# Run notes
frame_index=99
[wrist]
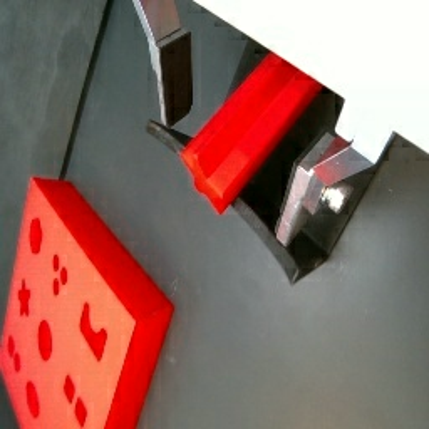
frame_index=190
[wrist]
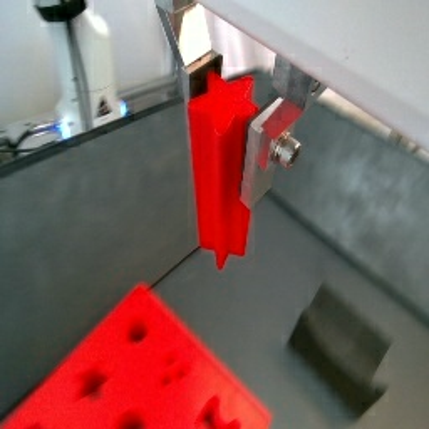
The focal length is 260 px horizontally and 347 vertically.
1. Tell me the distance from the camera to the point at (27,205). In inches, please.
14.0 inches.
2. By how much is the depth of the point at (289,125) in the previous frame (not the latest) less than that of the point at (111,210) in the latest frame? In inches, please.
10.8 inches.
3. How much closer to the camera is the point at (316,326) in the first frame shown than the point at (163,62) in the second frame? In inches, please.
33.8 inches.
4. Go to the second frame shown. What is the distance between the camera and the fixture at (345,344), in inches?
17.0 inches.
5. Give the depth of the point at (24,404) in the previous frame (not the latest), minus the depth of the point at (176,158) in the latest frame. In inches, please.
-6.5 inches.
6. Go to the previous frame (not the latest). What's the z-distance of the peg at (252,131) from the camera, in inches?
5.7 inches.
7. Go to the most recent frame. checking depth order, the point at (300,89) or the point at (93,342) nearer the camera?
The point at (300,89).
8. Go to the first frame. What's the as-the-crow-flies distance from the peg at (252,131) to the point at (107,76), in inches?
10.0 inches.
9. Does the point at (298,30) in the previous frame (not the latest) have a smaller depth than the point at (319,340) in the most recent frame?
Yes.
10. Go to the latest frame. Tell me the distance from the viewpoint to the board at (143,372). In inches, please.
13.0 inches.
